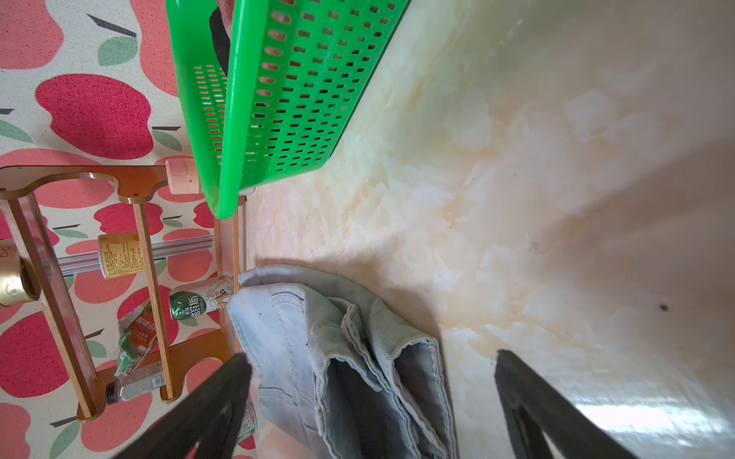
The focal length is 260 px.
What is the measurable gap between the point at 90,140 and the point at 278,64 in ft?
1.929

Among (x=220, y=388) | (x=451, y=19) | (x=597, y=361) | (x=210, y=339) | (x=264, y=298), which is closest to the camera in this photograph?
(x=220, y=388)

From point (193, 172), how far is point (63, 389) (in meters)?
0.701

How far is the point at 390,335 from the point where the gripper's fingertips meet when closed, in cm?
7.5

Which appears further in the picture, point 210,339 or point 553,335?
point 210,339

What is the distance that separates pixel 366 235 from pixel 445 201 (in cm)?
8.0

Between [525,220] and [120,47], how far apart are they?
567mm

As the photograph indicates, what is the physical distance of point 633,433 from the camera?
101mm

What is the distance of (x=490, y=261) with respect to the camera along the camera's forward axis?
137 mm

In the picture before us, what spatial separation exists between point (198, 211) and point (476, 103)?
0.864 m

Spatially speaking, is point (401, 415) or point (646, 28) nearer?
point (646, 28)

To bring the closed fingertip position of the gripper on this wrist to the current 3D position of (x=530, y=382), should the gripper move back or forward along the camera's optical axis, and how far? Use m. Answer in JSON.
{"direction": "back", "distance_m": 0.019}

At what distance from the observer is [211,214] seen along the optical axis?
81.1 centimetres

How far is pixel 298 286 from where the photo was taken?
0.267m

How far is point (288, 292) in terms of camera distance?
0.289 metres

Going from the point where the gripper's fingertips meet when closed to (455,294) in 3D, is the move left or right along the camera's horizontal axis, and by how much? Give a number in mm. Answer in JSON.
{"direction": "right", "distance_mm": 53}

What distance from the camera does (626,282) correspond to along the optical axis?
0.098 meters

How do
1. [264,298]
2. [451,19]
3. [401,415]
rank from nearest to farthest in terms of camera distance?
1. [451,19]
2. [401,415]
3. [264,298]

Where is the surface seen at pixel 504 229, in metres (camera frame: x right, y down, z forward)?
(0.069, 0.003, 0.130)

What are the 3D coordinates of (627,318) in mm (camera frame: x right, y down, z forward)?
(100, 34, 99)

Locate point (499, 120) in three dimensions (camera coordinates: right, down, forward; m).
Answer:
(0.064, -0.047, 0.125)

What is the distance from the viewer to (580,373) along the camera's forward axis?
4.42 inches

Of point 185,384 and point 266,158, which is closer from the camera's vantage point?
point 266,158

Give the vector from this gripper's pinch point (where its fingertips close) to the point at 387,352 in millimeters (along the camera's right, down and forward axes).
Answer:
(11, 24, 64)

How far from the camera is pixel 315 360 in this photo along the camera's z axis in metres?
0.181

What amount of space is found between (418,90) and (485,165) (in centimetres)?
6.3

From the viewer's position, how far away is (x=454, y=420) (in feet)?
0.553
